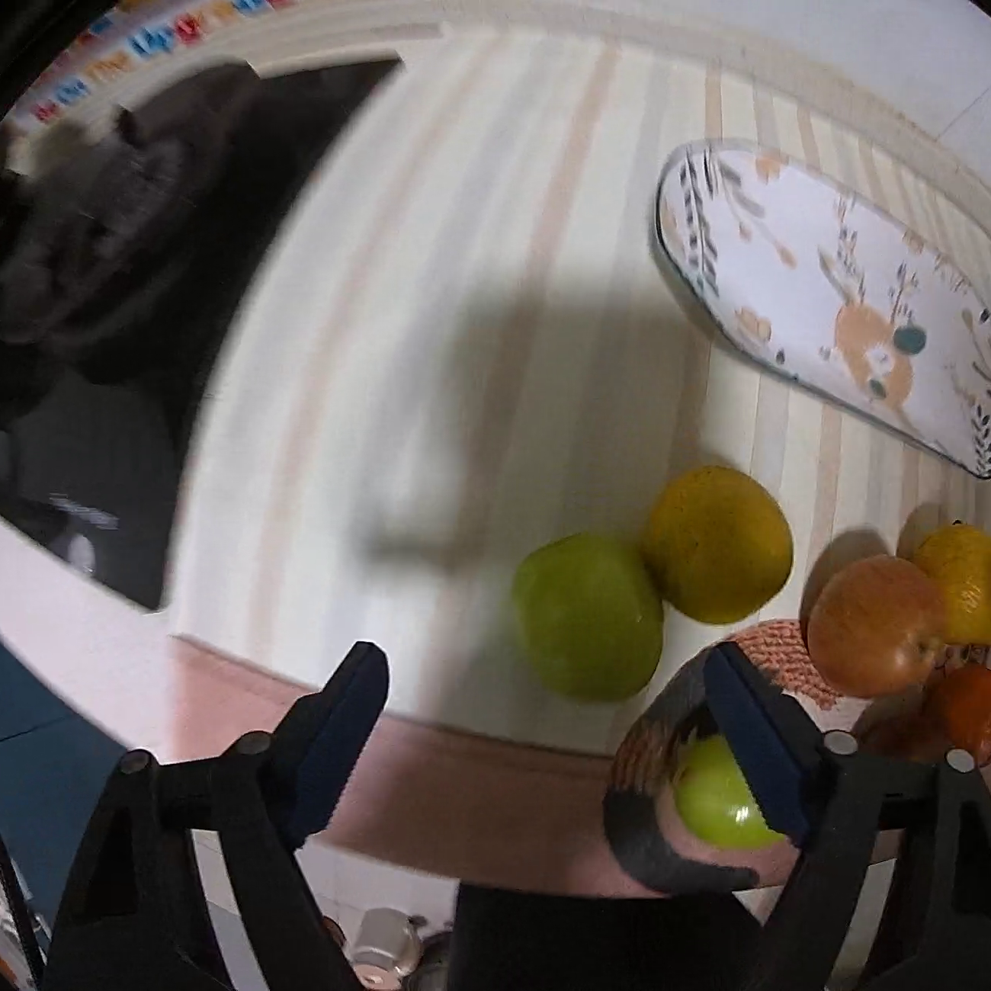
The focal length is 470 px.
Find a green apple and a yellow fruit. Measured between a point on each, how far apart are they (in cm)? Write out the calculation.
Green apple: at (588, 610), depth ≈ 14.9 cm
Yellow fruit: at (716, 541), depth ≈ 14.6 cm
Difference in the image plane ≈ 4.7 cm
Depth difference = 14.9 − 14.6 = 0.3 cm
Straight-line distance = √(difference in the image plane² + depth difference²) = √(4.7² + 0.3²) = 4.7 cm
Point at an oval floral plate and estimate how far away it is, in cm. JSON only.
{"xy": [813, 283], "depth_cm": 20.1}
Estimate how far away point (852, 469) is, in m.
0.20
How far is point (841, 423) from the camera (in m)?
0.20
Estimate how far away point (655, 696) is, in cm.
18.9
